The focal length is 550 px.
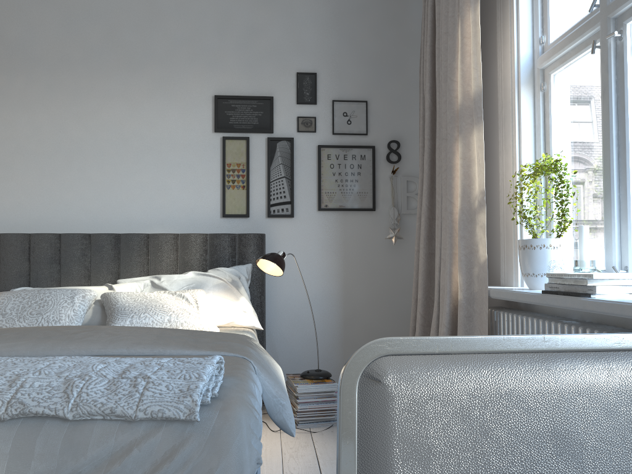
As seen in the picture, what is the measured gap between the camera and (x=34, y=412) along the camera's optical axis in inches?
46.8

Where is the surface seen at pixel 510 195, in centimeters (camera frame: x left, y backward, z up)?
(-92, -259, 25)

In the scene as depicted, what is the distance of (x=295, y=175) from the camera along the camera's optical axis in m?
3.45

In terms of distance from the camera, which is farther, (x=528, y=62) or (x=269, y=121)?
(x=269, y=121)

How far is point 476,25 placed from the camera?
2467mm

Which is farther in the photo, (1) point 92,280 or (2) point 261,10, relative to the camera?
(2) point 261,10

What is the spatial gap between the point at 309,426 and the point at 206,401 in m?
1.72

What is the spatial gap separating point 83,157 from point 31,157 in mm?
303

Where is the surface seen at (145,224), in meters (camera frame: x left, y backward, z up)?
(1.05, -3.36, 0.14)

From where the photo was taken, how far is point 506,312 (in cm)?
235

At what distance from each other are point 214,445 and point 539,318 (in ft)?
4.57

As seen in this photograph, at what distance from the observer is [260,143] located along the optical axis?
3436mm

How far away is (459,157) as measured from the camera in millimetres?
2576

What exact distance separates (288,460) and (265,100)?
2.13m

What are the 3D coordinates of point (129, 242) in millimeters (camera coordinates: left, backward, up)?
(1082, -3182, 24)

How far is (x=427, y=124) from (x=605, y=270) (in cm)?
134

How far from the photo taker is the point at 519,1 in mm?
2546

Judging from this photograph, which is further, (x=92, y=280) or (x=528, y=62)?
(x=92, y=280)

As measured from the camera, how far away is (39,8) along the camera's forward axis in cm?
334

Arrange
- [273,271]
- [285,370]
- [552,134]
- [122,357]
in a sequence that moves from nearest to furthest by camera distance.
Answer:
[122,357] < [552,134] < [273,271] < [285,370]

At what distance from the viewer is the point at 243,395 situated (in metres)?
1.46

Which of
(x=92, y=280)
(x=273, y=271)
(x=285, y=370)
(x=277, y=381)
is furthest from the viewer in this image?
(x=285, y=370)

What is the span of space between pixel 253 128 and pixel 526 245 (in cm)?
187
